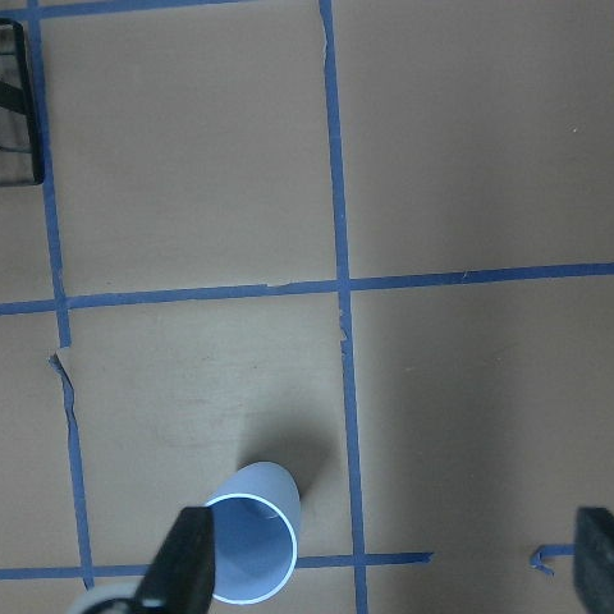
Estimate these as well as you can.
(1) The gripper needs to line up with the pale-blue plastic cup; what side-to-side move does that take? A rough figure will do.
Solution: 9 centimetres to the left
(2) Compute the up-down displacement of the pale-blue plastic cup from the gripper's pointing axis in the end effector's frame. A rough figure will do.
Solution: 17 centimetres down
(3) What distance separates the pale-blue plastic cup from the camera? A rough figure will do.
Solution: 45 centimetres
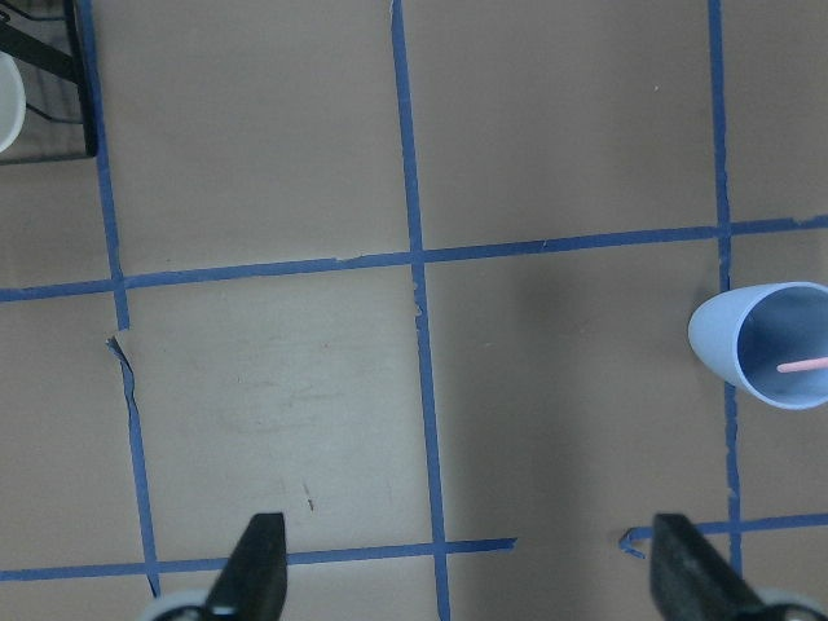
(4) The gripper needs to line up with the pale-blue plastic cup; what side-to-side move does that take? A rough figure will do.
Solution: 19 centimetres to the right
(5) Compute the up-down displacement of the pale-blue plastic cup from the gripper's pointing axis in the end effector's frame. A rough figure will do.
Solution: 3 centimetres up
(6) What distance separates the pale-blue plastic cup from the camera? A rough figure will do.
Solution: 39 centimetres
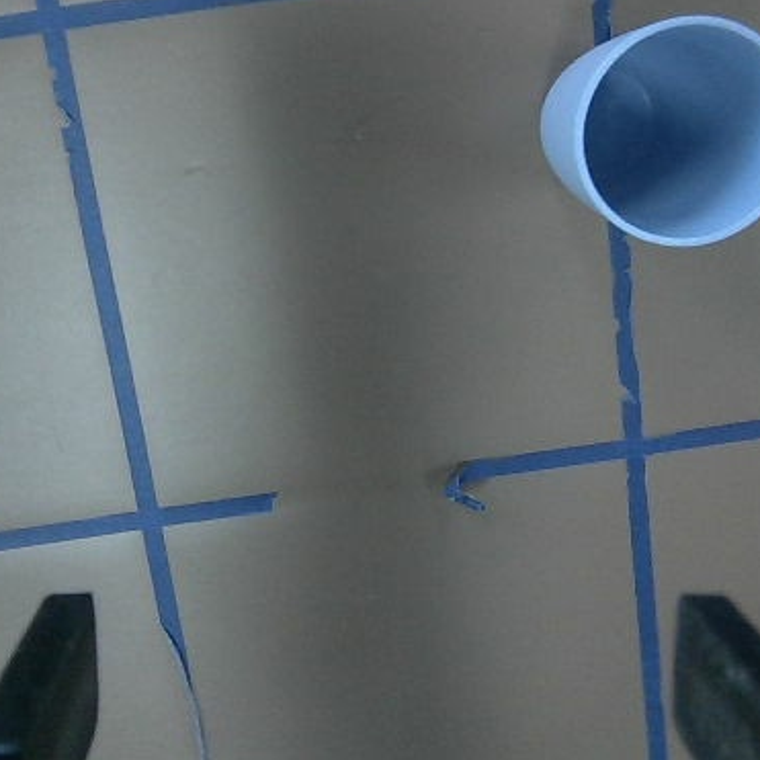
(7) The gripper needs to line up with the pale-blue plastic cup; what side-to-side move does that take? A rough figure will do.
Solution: 15 centimetres to the right
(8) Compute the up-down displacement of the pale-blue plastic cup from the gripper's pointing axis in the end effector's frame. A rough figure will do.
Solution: 10 centimetres up
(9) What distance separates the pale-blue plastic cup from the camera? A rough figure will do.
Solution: 43 centimetres
